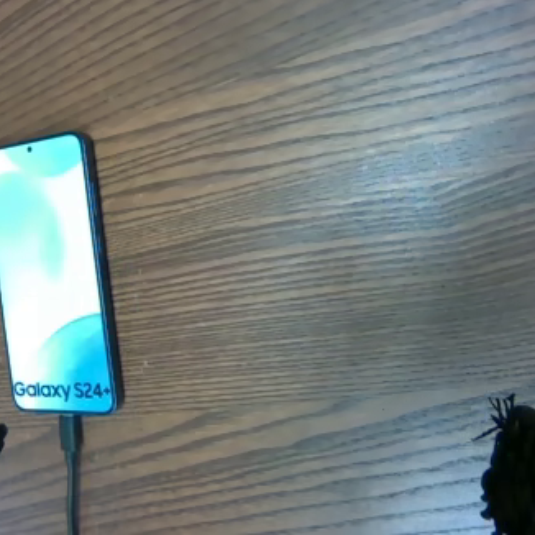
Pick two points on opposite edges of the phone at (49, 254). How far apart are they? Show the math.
True size ≈ 15.5 cm
Edges: (36, 140), (68, 412)
Size in the image = √((68 - 36)² + (412 - 140)²) = 274 px
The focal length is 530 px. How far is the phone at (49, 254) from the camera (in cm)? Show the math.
Distance = focal length · true size / size in the image = 530 · 15.5 / 274 = 30.0 cm
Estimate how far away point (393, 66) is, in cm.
23.8
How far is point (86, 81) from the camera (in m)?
0.294
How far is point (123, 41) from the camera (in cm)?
28.5
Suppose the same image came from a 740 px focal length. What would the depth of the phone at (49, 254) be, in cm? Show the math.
Distance = focal length · true size / size in the image = 740 · 15.5 / 274 = 41.9 cm
